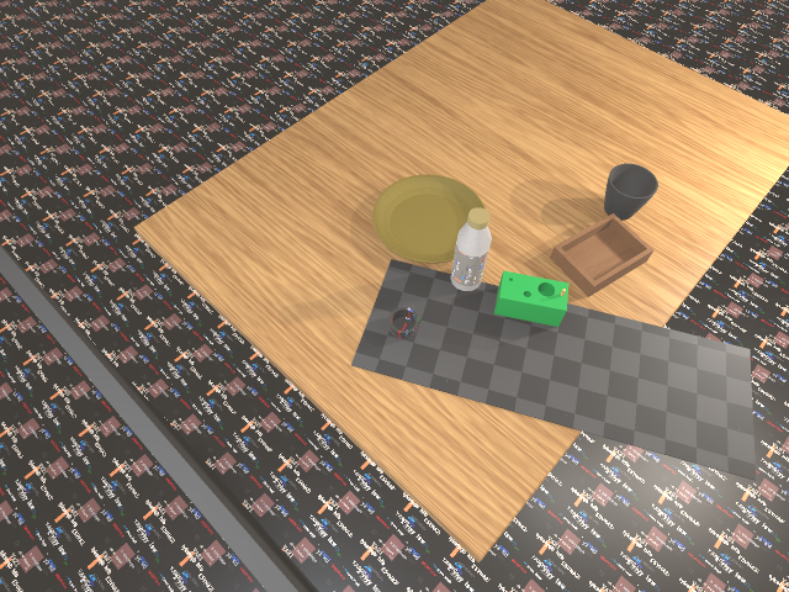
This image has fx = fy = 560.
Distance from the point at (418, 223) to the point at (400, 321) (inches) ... 7.9
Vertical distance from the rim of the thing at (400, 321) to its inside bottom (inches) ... 0.7
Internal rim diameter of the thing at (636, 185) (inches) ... 3.0
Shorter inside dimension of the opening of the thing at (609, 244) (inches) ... 3.1
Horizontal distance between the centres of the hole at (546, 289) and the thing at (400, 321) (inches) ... 8.7
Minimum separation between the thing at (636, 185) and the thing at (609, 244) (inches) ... 0.5
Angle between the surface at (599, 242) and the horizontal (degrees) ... 1
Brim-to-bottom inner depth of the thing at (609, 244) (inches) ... 0.9
